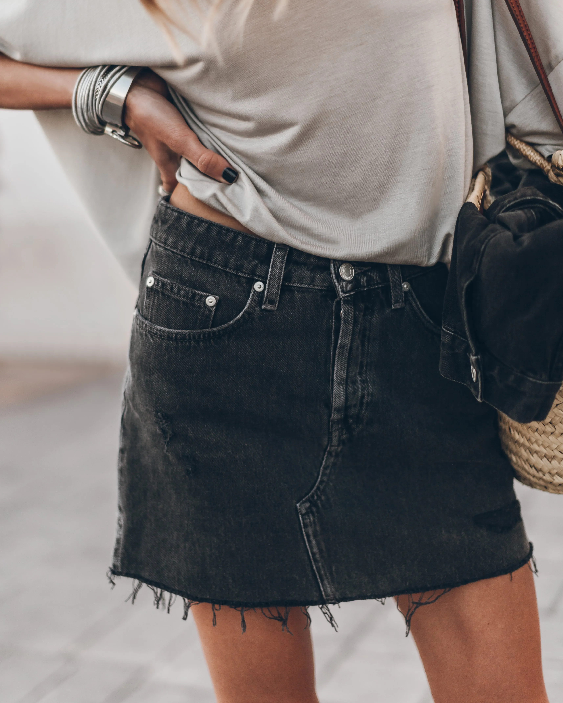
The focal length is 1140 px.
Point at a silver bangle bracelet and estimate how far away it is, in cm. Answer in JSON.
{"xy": [104, 101], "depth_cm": 103.6}
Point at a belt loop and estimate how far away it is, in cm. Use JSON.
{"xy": [275, 277], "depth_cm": 96.9}
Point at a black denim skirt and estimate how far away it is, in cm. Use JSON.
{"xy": [300, 431], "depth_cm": 98.6}
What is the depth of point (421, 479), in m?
0.994
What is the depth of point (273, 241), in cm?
97.2
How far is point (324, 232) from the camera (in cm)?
96.6
